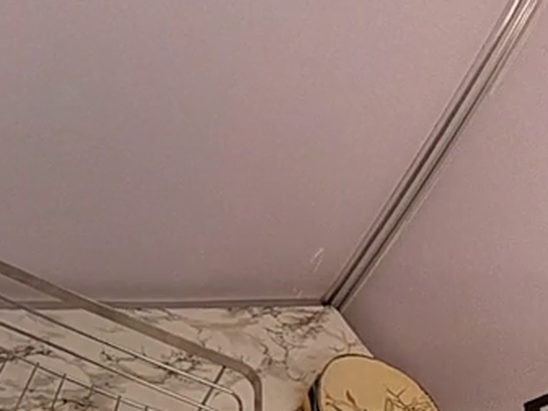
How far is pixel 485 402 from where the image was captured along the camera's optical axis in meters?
0.761

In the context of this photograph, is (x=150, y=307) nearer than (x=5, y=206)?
No

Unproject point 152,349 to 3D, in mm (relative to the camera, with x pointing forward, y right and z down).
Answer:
(631, -144, 172)

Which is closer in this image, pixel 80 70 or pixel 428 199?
pixel 80 70

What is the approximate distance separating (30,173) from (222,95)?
224 millimetres

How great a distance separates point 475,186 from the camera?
82.7 centimetres

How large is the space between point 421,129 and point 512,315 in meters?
0.312

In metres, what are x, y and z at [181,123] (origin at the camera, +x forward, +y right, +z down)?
(0.591, -0.099, -0.090)

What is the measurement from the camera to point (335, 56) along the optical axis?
2.151 ft

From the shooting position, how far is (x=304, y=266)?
0.883m

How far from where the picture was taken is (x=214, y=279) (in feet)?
2.551

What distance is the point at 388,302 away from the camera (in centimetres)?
92.1

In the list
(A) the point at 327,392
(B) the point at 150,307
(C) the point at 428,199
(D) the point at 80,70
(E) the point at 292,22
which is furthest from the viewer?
(C) the point at 428,199

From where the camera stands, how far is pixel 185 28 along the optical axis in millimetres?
526

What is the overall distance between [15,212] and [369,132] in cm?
48.4

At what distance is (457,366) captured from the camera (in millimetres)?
809

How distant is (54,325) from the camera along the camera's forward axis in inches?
22.86

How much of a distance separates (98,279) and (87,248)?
0.182 feet

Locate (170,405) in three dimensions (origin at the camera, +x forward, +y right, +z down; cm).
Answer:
(56.8, -11.1, 21.9)

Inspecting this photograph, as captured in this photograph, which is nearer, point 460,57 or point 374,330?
point 460,57

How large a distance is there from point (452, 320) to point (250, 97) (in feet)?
1.560

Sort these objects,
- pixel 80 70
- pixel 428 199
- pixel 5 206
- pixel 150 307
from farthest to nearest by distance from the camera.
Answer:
1. pixel 428 199
2. pixel 150 307
3. pixel 5 206
4. pixel 80 70

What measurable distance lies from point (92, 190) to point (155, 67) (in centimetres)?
15.1
